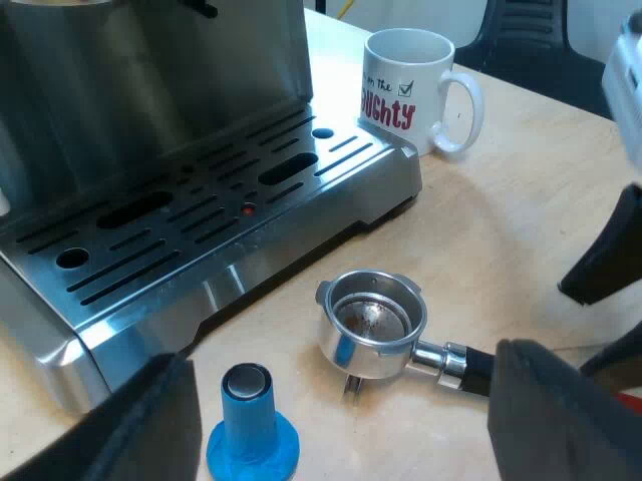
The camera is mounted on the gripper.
I'm wondering how far the holder @ <371, 321> is from the surface at <595, 428>. A rough figure will do. Write numbers in words. two hundred eighty-one millimetres
how far is it the surface at <490, 130> to the surface at <398, 311>
A rough figure will do. Write numbers in words. three hundred thirty-four millimetres
closer one? the holder @ <371, 321> / the surface at <595, 428> the surface at <595, 428>
Is the camera closer to the surface at <326, 133> than to the surface at <490, 130>? (yes/no) yes
Estimate the camera's range to the surface at <273, 95>. A rough figure will do. Write numbers in words. five hundred twenty-five millimetres
The surface at <398, 311> — depth? A rough figure will do. Write numbers in words. three hundred sixty-seven millimetres
Give an estimate of the distance between the surface at <273, 95> and the surface at <326, 133>. A rough figure will do. Write numbers in words. sixty millimetres
Estimate the distance between the camera and the surface at <199, 125>. A rough figure will do. Write numbers in words. four hundred eighty millimetres
